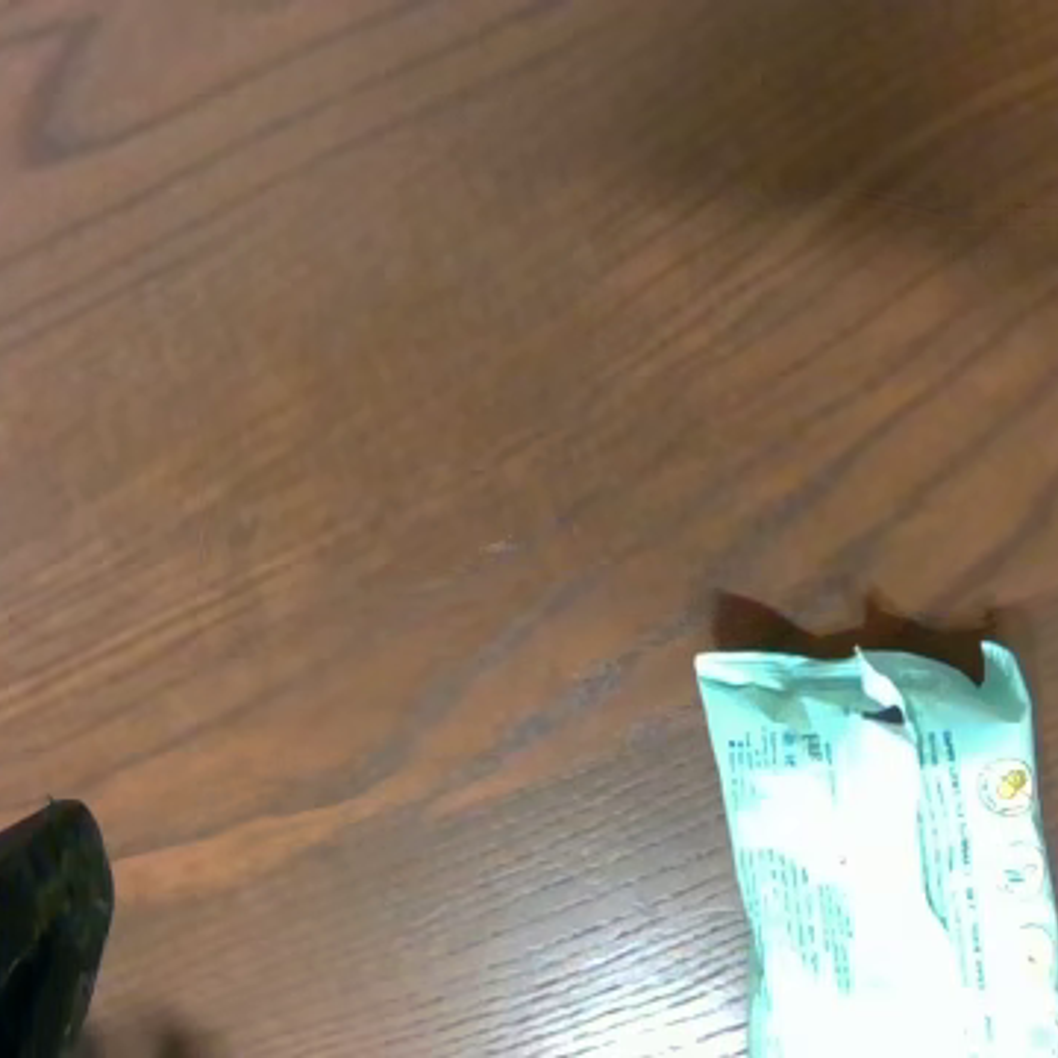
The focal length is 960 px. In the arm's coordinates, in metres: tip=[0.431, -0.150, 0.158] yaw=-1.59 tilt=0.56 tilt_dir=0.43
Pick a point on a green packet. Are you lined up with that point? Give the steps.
Green packet: pixel (877, 750)
Going straight down, the gripper lands at: (723, 710)
Gap right in the picture ≈ 0.035 m
Gap up in the picture ≈ -0.007 m
Picture right, in the arm's axes = (cos(yaw), sin(yaw)) = (cos(-1.59), sin(-1.59)) = (-0.019, -1.000)
Picture up, in the arm's axes = (-sin(yaw), cos(yaw)) = (1.000, -0.019)
Move = gap right × picture right + gap up × picture up = 0.035 × (-0.019, -1.000) + (-0.007) × (1.000, -0.019) = (-0.008, -0.035) m
Target = tip + move = (0.431, -0.150) + (-0.008, -0.035) = (0.423, -0.185) m
Length of the move = √((-0.008)² + (-0.035)²) = 0.036 m
Lined up (within 0.02 m)? 0.036 ≥ 0.02, so no
